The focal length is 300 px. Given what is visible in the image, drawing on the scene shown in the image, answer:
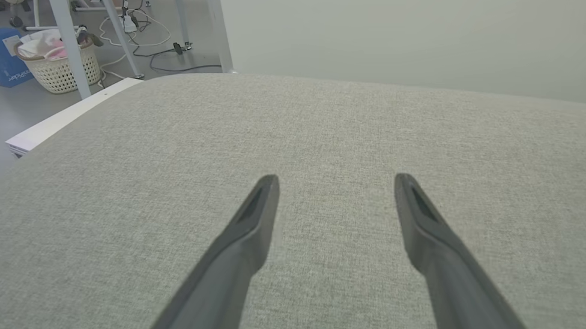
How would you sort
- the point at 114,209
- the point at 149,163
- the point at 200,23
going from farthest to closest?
the point at 200,23
the point at 149,163
the point at 114,209

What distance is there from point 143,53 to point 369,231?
161.4 centimetres

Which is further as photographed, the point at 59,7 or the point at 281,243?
the point at 59,7

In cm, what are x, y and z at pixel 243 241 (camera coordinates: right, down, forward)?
(-1.2, 2.0, 7.7)

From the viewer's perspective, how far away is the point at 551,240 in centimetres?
16.2

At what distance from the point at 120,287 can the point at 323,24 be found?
52.5cm

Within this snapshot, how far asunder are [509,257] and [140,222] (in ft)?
0.763

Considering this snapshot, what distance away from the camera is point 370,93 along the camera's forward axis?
33.2 cm

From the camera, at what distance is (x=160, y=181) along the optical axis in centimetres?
23.4

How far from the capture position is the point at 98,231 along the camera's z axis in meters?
0.203

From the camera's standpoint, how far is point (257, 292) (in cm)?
16.0

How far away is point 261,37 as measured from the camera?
1.979ft

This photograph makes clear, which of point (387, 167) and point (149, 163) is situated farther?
point (149, 163)

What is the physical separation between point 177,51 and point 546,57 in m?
1.463

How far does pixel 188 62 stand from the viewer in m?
1.389

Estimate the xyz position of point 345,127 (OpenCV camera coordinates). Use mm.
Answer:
(49, -34, 267)

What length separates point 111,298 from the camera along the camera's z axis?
0.547 ft
